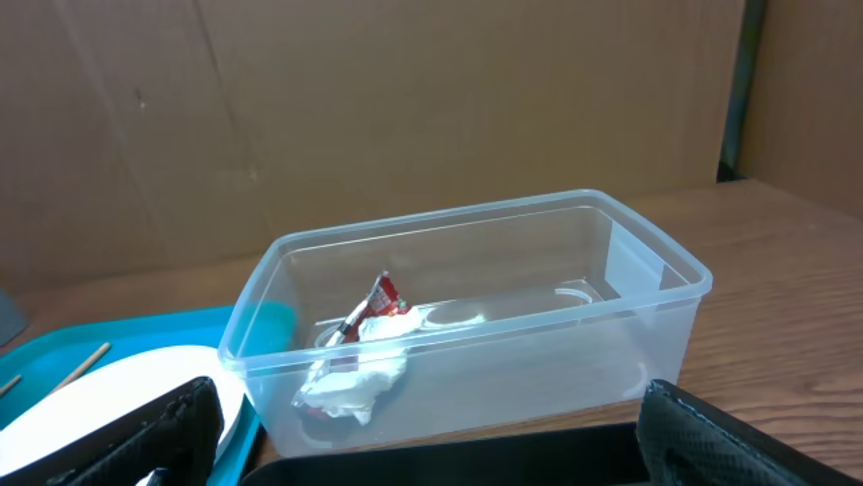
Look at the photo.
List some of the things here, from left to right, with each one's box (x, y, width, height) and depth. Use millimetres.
- blue tray: [0, 306, 260, 180], 443 mm
- white plate: [0, 346, 244, 131], 363 mm
- cardboard panel: [0, 0, 165, 289], 572 mm
- cardboard panel: [57, 0, 217, 265], 513 mm
- cardboard panel: [201, 0, 542, 234], 556 mm
- clear plastic container: [218, 190, 494, 266], 431 mm
- crumpled plastic wrapper: [294, 308, 129, 117], 275 mm
- cardboard panel: [740, 0, 123, 217], 546 mm

